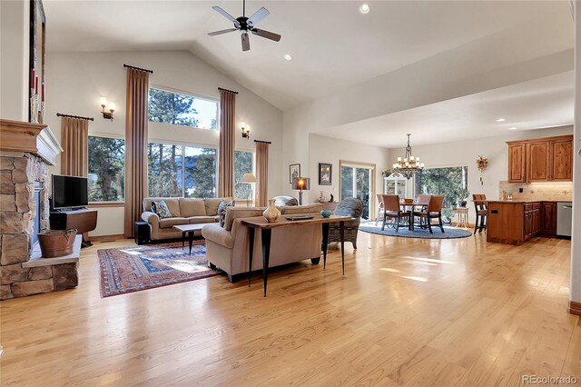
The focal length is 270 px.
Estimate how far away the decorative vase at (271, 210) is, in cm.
306.6
